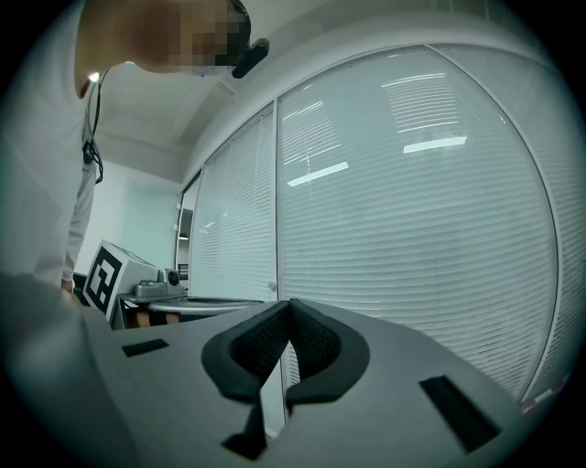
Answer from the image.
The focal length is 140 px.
Which of pixel (233, 180) and pixel (385, 230) is at the front, depth-wise? -> pixel (385, 230)
the depth at pixel (193, 151)? [inches] Just the number. -> 72.2
Pixel (252, 150) is how far from the camera? [inches] Just the number. -> 32.1
Under 27 inches from the camera, pixel (392, 136)? -> yep
Of pixel (398, 292) and pixel (281, 131), which is a longer way from the camera? -> pixel (281, 131)
How far apart are pixel (392, 136) and pixel (385, 230) in real space, point to point? [inches] Just the number. -> 13.2
how far pixel (398, 292) from pixel (252, 150)
[inches] Just the number. -> 40.4
